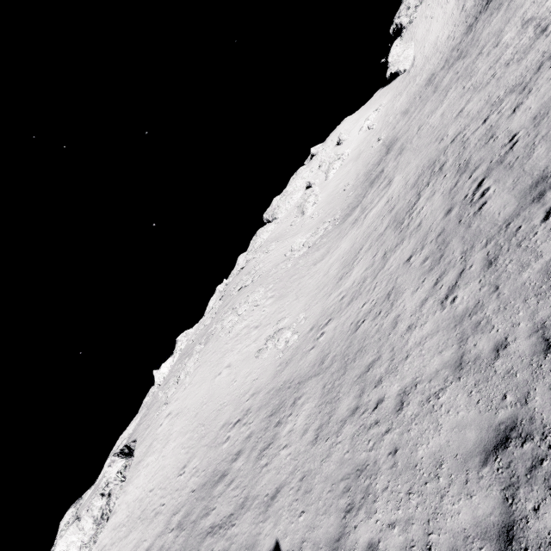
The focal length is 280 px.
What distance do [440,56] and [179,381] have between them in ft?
261

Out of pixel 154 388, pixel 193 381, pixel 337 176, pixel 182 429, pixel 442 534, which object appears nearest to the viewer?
pixel 442 534

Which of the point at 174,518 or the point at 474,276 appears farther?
the point at 174,518

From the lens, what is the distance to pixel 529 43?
22797 mm

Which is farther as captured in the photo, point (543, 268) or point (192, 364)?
point (192, 364)

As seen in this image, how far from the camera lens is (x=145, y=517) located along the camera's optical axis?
59.8 ft

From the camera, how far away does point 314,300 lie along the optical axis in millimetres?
23625

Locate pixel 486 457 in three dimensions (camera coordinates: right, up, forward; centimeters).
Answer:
(440, -379, 573)

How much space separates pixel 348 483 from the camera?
8180 millimetres

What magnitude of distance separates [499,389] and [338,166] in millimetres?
69099

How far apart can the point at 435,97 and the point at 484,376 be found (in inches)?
1807

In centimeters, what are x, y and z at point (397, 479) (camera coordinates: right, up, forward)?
(309, -519, 699)

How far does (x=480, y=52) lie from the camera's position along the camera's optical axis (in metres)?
33.5

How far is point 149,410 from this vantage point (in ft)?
115

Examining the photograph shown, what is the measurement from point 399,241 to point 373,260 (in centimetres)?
224

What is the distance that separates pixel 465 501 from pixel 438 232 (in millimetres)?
11874

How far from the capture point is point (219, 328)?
34438 millimetres

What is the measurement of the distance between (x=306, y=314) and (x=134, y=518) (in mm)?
18967

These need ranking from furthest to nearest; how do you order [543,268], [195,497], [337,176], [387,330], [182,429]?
[337,176], [182,429], [195,497], [387,330], [543,268]

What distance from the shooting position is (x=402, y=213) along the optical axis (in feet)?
67.4

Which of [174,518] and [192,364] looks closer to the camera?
[174,518]

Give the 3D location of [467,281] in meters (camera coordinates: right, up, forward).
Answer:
(6.95, -0.23, 9.95)

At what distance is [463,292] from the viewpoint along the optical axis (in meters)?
9.80
